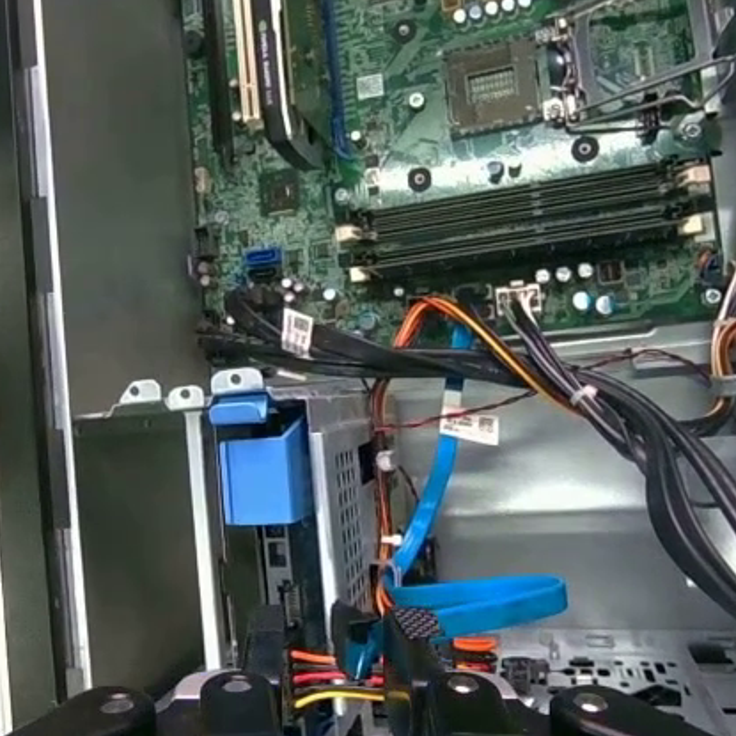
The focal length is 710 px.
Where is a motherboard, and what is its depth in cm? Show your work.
Pixel: (463, 116)
Endpoints: (192, 137), (715, 137)
Size in pixels = 715 − 192 = 523 px
Physical size ≈ 25.3 cm
Distance = focal length × physical size ÷ size in pixels = 710 × 25.3 ÷ 523 = 34.3 cm
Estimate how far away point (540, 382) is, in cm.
27.0
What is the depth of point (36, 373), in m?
0.226
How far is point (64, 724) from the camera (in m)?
0.100
